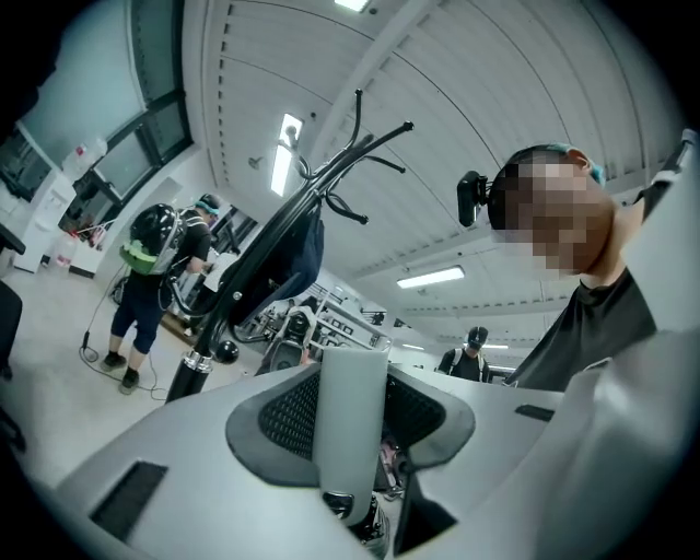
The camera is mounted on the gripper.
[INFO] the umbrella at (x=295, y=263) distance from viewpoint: 28 cm
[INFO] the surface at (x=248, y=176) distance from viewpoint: 242 cm
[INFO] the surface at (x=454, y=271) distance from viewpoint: 191 cm
